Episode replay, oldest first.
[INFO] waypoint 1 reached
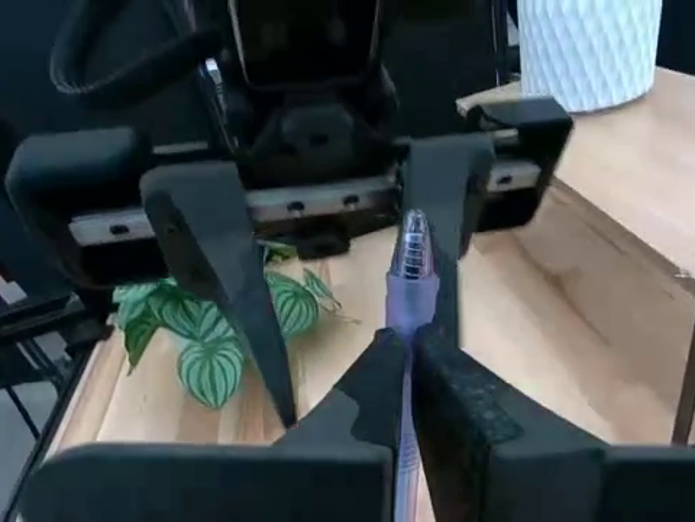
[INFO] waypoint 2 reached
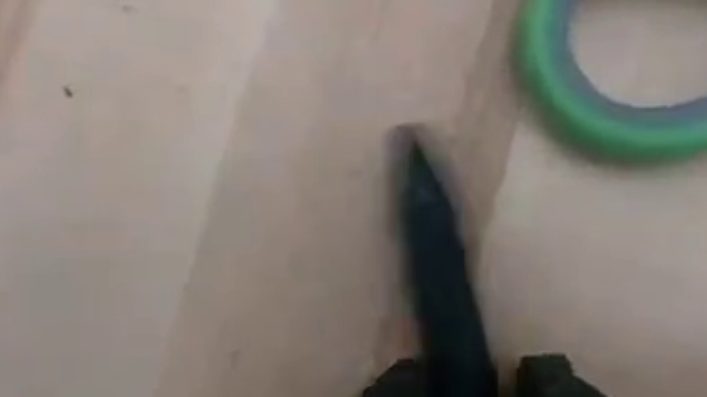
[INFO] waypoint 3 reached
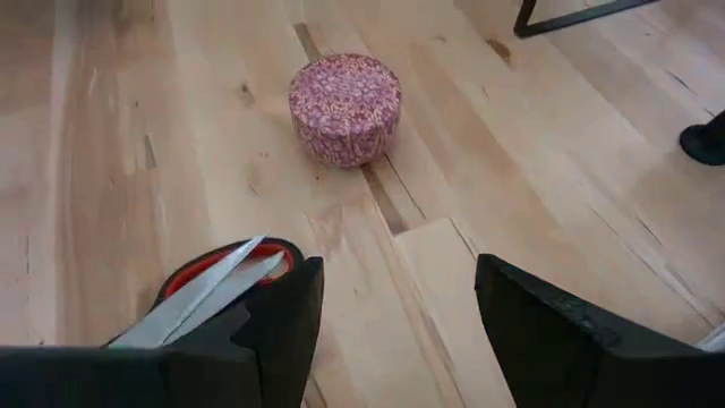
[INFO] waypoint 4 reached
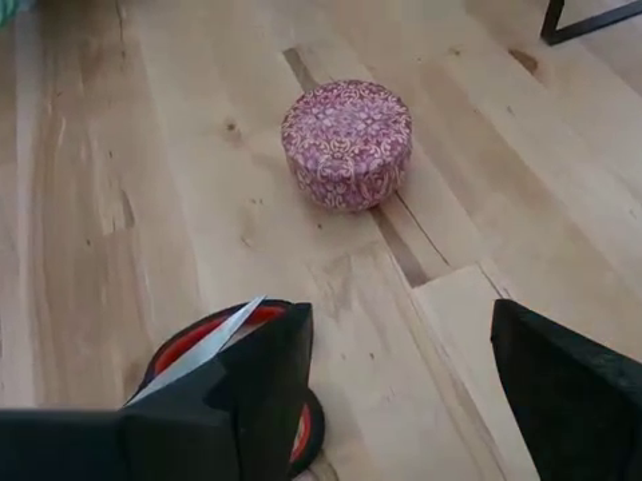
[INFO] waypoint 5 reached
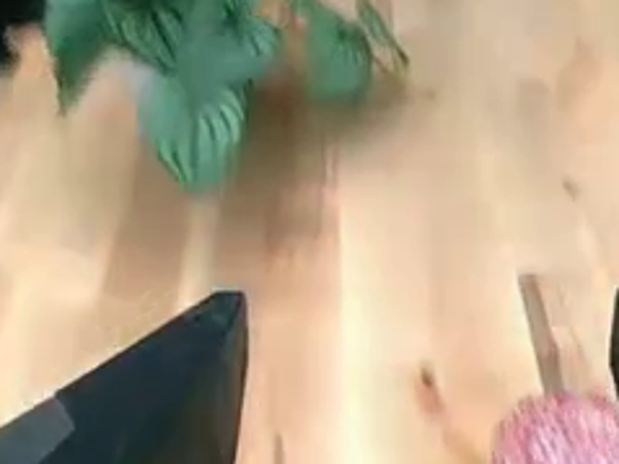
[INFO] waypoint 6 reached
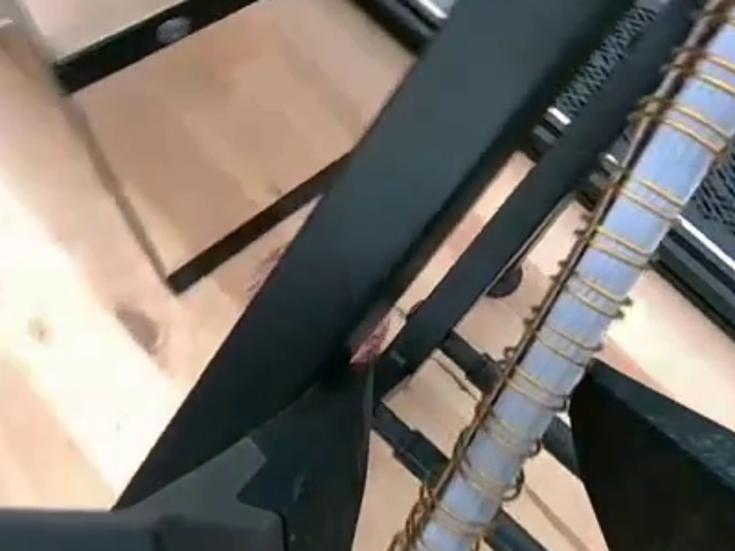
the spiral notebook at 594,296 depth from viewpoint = 8 cm
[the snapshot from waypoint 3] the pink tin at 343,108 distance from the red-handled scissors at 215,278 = 11 cm
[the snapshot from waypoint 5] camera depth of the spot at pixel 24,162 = 57 cm
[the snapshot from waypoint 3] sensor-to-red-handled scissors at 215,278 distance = 17 cm
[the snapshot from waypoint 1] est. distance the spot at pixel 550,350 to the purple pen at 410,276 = 36 cm
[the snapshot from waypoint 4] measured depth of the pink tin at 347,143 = 20 cm
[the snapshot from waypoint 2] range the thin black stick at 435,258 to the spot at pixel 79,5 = 6 cm
